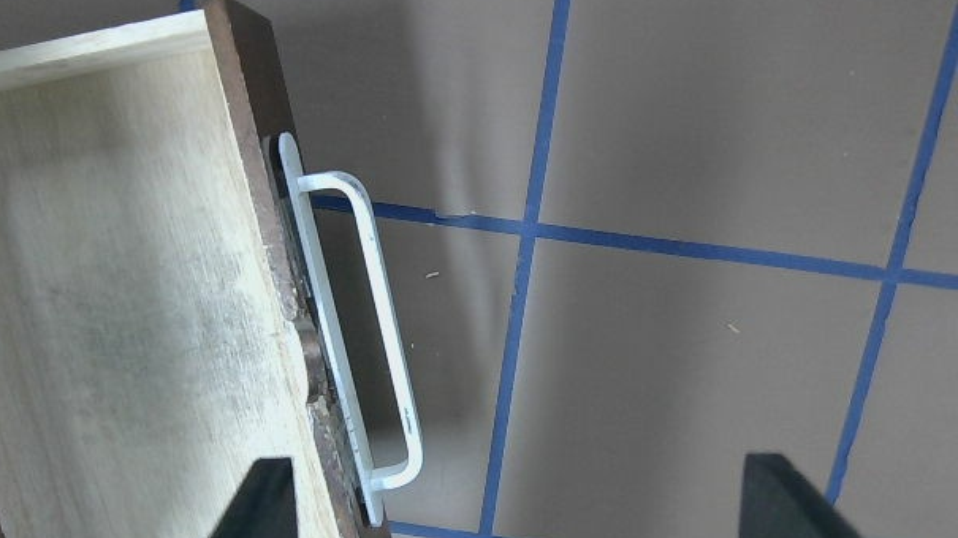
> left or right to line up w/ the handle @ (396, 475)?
left
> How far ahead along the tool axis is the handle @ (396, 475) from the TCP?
0.201 m
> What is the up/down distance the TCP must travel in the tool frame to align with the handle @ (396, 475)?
0.100 m down
